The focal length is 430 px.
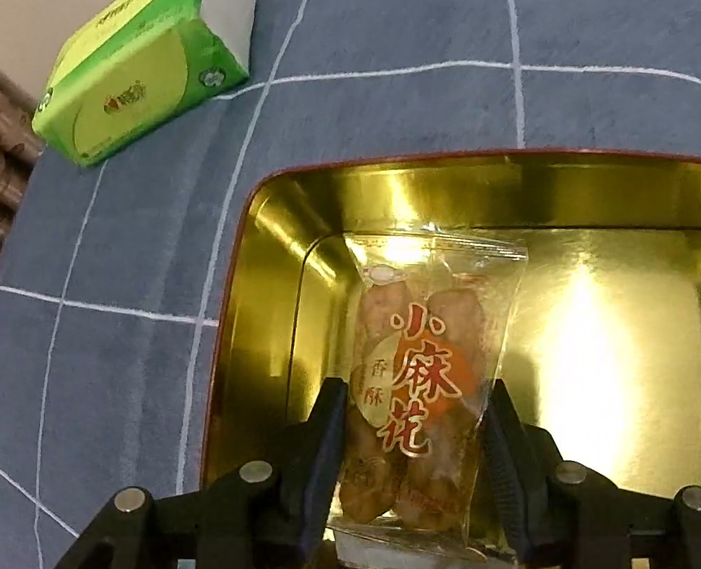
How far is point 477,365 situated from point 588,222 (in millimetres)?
66

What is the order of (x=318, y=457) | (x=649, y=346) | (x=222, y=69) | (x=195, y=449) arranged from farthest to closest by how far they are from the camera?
(x=222, y=69)
(x=195, y=449)
(x=649, y=346)
(x=318, y=457)

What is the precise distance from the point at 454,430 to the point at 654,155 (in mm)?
92

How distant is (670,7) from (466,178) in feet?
0.618

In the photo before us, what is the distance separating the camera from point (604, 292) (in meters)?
0.127

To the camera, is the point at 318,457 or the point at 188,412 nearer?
the point at 318,457

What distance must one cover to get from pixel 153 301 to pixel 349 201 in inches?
4.45

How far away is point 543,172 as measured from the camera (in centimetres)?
10.8

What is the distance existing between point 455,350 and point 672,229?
0.096 metres

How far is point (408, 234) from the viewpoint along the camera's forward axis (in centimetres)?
15.4

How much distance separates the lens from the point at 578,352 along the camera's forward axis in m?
0.125

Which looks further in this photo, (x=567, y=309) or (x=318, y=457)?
(x=567, y=309)

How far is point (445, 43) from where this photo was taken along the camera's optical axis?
183 millimetres

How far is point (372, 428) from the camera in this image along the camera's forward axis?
11.1cm

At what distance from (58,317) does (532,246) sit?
0.255m

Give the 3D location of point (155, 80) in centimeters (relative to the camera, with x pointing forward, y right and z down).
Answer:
(19.8, -10.9, -10.8)

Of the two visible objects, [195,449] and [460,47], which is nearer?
[195,449]

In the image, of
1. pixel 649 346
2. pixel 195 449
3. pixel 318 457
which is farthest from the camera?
pixel 195 449

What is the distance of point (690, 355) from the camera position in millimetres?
110

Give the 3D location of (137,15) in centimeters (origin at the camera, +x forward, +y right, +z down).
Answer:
(18.1, -12.2, -14.3)

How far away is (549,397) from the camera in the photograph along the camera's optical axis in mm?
124

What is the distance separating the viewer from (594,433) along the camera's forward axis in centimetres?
11.6

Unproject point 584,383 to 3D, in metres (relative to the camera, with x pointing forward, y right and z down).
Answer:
(0.121, 0.074, 0.033)
